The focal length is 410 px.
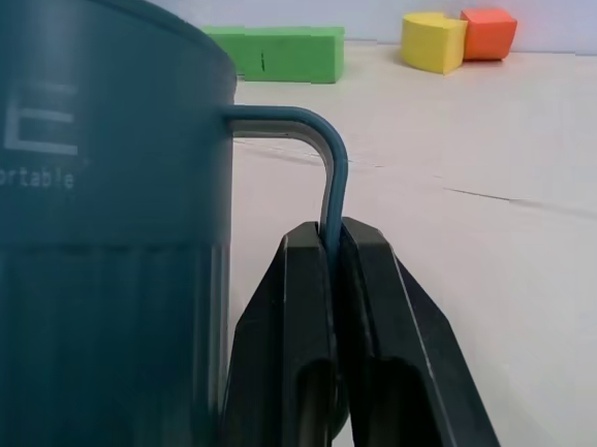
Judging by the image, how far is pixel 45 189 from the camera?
0.062 m

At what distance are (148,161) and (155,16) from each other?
0.086 feet

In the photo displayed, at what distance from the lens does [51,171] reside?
0.062 m

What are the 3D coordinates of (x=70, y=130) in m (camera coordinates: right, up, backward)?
(-0.036, 0.015, -0.064)

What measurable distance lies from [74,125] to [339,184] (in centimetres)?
4.9

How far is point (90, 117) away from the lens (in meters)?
0.065

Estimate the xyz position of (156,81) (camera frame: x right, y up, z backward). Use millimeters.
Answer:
(-25, 25, -71)

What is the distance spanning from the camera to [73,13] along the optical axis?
0.208 ft

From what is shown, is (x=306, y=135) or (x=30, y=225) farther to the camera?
(x=306, y=135)

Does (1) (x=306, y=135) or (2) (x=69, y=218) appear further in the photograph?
(1) (x=306, y=135)

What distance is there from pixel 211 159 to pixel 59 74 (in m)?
0.029

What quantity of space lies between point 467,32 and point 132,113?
0.482 meters

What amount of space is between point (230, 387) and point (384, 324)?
0.080ft

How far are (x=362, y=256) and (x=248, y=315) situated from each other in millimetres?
22

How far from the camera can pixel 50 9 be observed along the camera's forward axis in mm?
62

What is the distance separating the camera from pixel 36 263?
0.062 metres

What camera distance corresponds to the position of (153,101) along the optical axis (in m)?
0.071

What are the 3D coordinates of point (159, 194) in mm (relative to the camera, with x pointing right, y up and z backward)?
(-24, 5, -72)

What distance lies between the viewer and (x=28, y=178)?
0.201 feet

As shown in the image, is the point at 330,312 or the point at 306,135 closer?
the point at 330,312

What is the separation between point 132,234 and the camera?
0.224 feet
